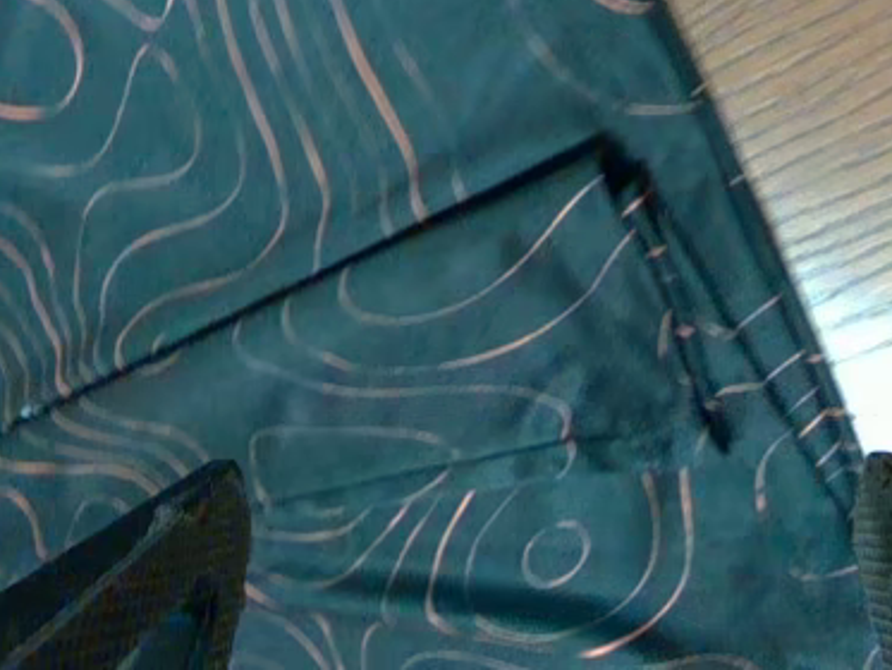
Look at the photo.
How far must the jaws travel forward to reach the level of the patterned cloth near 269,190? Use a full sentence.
In the gripper's forward direction, the gap from the tips to the patterned cloth near 269,190 measures 13.0 centimetres.

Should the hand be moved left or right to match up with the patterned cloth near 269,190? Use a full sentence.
Aligning the TCP with the patterned cloth near 269,190 requires a shift to the left.

